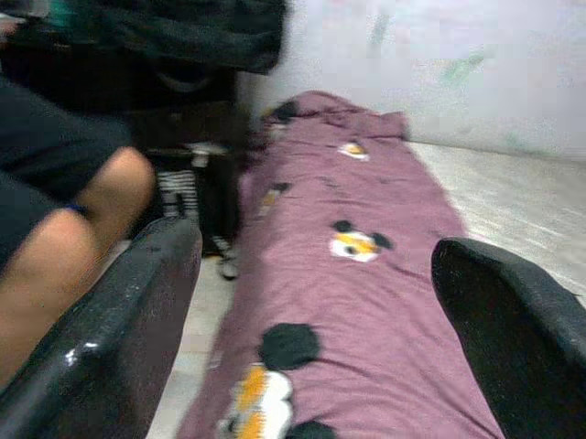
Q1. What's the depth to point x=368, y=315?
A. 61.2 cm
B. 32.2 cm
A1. A. 61.2 cm

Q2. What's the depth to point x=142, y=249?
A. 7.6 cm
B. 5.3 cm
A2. A. 7.6 cm

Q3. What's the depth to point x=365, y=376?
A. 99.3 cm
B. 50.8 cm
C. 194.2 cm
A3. B. 50.8 cm

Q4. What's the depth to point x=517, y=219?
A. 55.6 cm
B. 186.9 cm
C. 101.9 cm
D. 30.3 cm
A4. C. 101.9 cm

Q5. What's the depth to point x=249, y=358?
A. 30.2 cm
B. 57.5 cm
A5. B. 57.5 cm

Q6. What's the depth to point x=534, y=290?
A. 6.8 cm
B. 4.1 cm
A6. A. 6.8 cm

